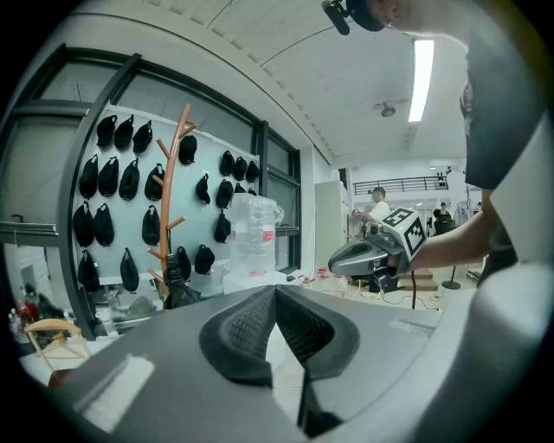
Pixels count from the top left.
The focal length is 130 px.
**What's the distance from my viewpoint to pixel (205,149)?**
1046 mm

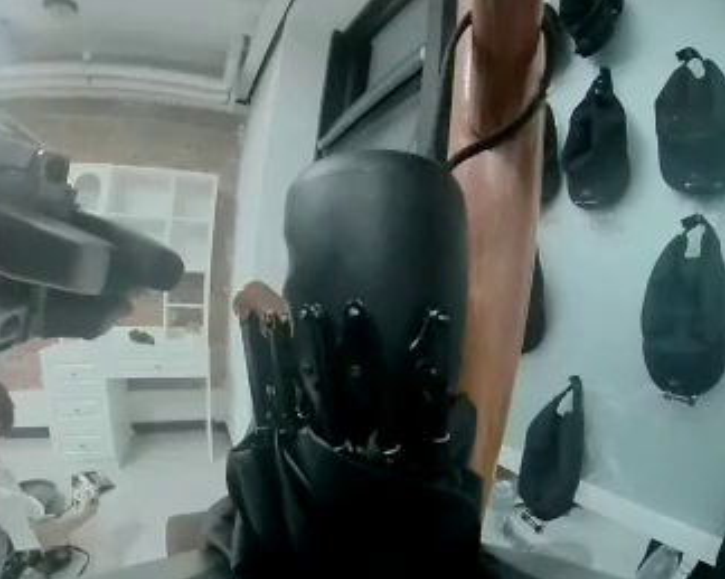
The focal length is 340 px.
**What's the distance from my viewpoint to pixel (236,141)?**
2651 mm

